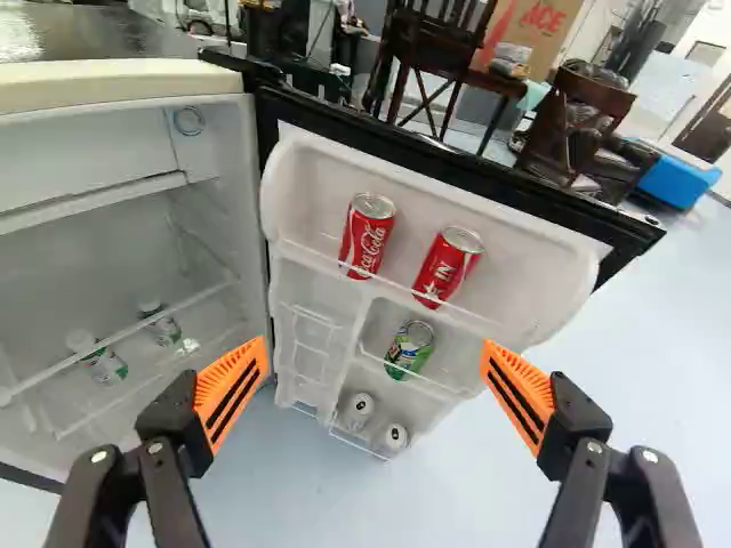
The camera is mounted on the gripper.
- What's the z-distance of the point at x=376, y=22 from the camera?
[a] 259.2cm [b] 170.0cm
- [a] 259.2cm
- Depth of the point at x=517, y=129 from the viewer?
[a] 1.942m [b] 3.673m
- [b] 3.673m
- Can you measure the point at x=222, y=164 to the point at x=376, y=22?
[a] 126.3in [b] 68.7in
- [a] 126.3in
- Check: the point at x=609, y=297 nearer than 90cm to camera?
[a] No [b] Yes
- [a] No
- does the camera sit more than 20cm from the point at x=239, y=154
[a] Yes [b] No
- [a] Yes
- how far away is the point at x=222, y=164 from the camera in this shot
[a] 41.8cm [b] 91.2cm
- [a] 41.8cm
